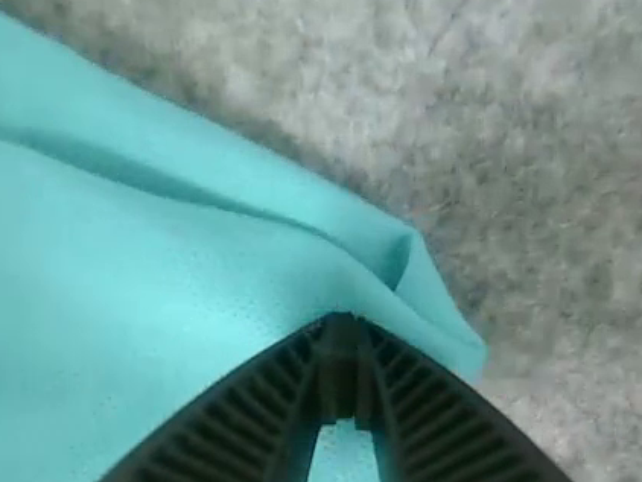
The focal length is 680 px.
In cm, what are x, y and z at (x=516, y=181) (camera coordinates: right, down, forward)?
(3.4, -1.0, 11.7)

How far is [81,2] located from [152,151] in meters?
0.028

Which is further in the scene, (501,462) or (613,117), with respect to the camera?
(613,117)

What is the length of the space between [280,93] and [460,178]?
1.35 inches

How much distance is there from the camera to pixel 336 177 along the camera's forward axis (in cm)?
12.1

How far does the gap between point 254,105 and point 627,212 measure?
6.8cm

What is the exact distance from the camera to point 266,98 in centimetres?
11.9

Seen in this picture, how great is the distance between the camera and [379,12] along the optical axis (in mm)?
113

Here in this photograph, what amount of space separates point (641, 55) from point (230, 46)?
6.9 cm

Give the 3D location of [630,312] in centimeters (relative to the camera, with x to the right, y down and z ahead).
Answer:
(5.6, 1.3, 12.0)

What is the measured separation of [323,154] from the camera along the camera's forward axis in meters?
0.120

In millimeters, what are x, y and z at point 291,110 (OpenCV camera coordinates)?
(-5, -23, 119)

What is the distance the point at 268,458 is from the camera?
9.4 cm

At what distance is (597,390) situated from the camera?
0.124 metres

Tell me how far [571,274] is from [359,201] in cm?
4.0

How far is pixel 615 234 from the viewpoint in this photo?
117mm

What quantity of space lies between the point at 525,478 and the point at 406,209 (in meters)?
0.051

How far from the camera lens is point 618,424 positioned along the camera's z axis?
0.125m

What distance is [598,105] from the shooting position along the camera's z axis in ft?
0.368

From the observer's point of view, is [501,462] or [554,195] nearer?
[501,462]
